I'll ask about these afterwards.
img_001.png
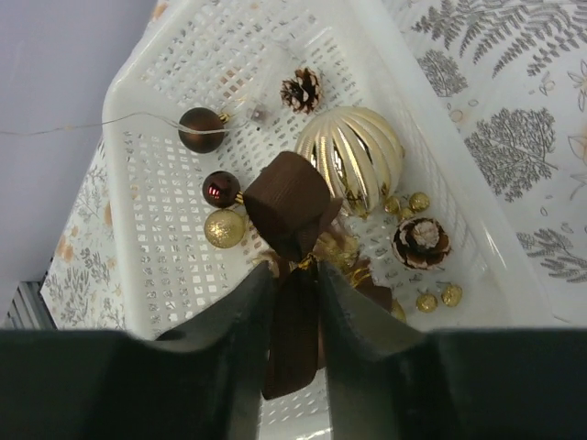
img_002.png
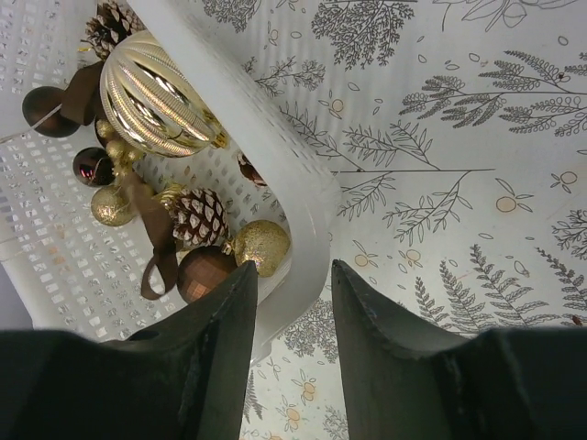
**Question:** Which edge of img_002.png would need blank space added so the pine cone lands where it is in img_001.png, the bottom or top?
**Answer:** Bottom.

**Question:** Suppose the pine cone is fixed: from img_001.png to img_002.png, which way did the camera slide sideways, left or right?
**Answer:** Right.

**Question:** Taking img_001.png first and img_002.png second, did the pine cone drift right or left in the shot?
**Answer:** Left.

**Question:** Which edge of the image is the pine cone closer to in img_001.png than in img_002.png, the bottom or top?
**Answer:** Top.

